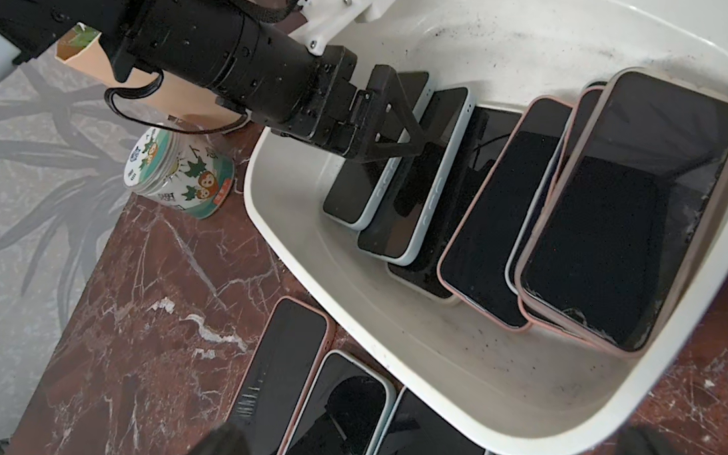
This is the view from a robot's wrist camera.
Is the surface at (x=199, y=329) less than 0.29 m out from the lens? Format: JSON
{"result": false}
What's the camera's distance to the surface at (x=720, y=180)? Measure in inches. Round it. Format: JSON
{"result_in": 9}
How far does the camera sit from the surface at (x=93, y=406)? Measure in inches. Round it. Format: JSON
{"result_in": 23}
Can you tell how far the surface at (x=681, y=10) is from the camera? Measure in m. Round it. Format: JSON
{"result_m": 0.25}
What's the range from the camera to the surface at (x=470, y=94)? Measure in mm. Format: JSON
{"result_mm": 350}
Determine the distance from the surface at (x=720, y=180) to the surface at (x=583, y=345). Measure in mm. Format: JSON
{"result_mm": 117}
